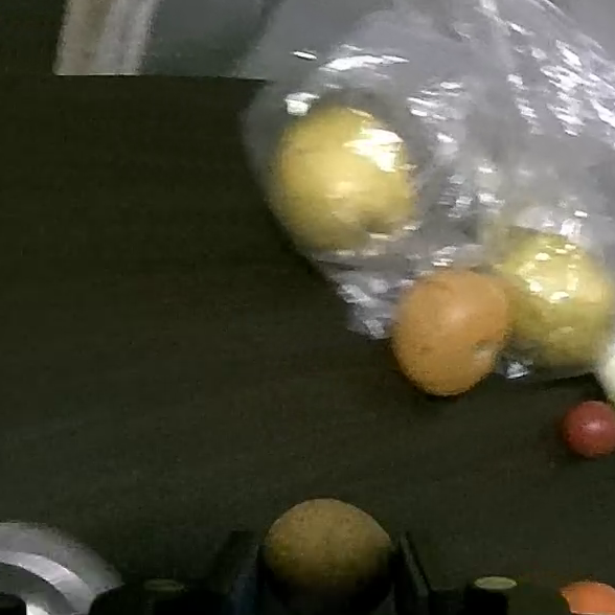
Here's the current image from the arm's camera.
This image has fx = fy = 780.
Would 'it's to the left of the small round brown fruit at (324,548)' be a correct hint for locating the brownish round fruit at (453,317) in this photo?
(1) no (2) yes
(1)
Loading items starting from the right side of the image, is the small round brown fruit at (324,548) loaded after or before the tiny red fruit at (592,431)?
(1) after (2) before
(1)
If the arm drove the camera straight at either of the tiny red fruit at (592,431) or the small round brown fruit at (324,548) at the same speed, which would leave less time to stop before impact?
(1) the small round brown fruit (2) the tiny red fruit
(1)
Is it untrue that the tiny red fruit at (592,431) is not left of the brownish round fruit at (453,317)?
(1) no (2) yes
(1)
